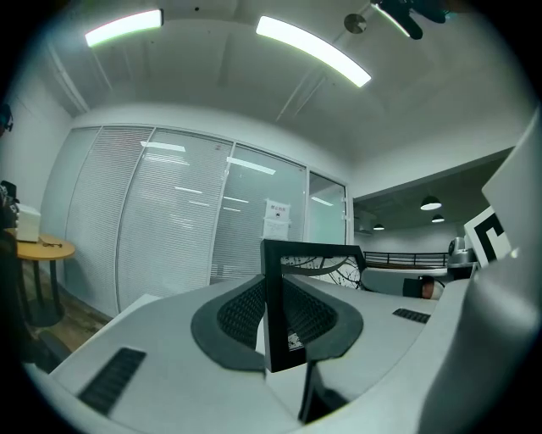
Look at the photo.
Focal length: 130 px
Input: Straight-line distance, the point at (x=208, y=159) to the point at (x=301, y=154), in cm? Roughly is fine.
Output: 139
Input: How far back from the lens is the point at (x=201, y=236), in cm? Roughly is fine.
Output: 123
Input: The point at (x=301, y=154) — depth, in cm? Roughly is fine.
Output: 193
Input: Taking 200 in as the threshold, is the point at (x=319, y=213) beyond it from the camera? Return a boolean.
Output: false
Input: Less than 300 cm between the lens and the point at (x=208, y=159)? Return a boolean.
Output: true
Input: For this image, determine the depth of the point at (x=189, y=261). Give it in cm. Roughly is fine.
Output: 114
